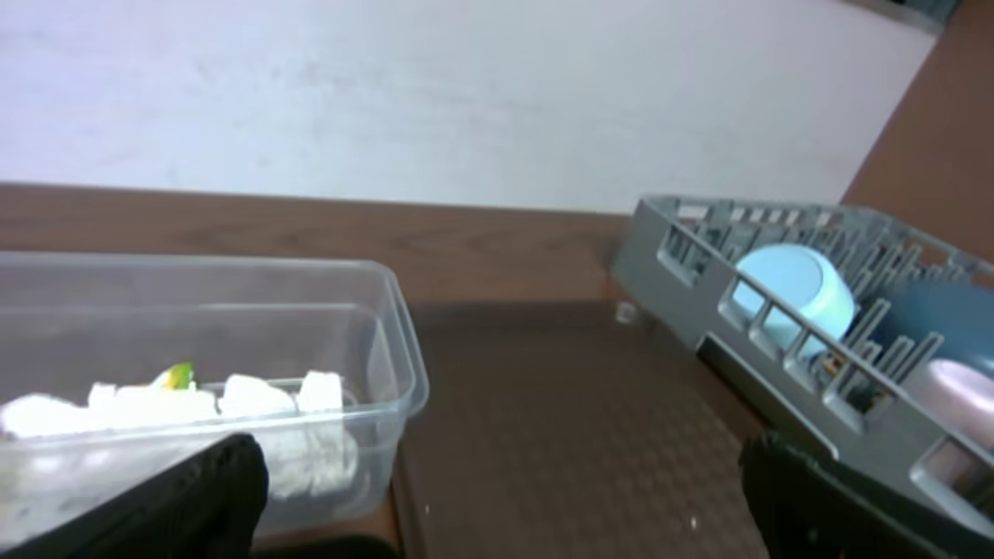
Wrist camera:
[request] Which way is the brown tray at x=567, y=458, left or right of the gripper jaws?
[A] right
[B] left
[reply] [A] right
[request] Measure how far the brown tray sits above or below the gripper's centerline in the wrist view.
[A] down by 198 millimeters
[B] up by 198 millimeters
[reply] [A] down by 198 millimeters
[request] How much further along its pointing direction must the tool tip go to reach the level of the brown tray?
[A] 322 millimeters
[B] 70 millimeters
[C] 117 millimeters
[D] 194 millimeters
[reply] [D] 194 millimeters
